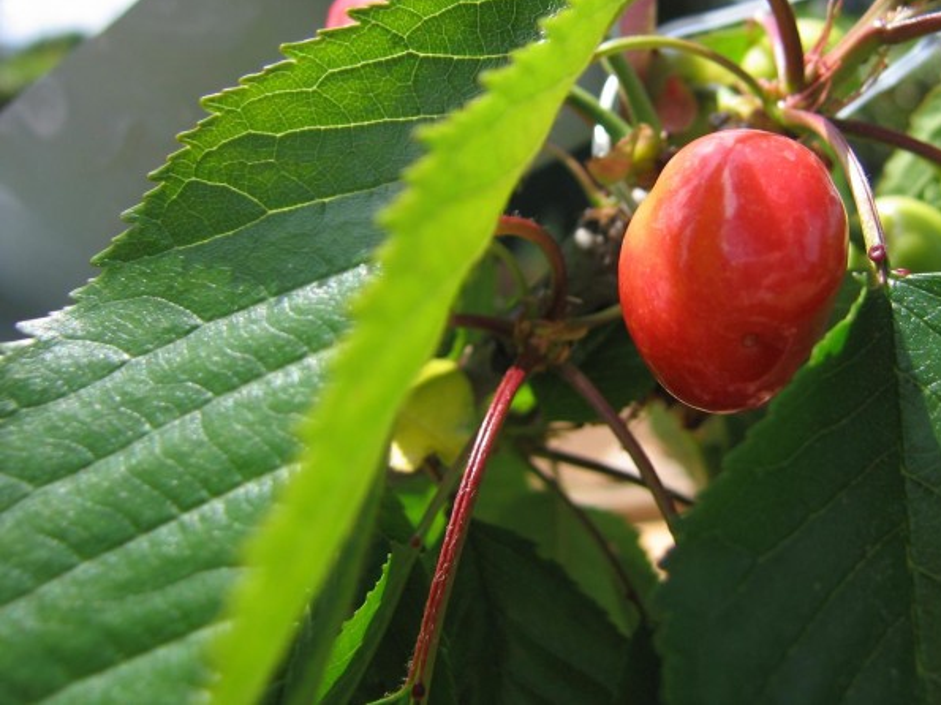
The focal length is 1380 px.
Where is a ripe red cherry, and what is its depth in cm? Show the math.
Pixel: (733, 266)
Edge pixels: (695, 405), (770, 133)
Apparent span = √((770 - 695)² + (405 - 133)²) = 282 px
True span ≈ 2.1 cm
Distance = focal length · true span / apparent span = 1380 · 2.1 / 282 = 10.3 cm
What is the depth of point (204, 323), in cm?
10.5
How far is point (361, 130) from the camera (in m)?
0.110
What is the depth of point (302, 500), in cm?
7.6
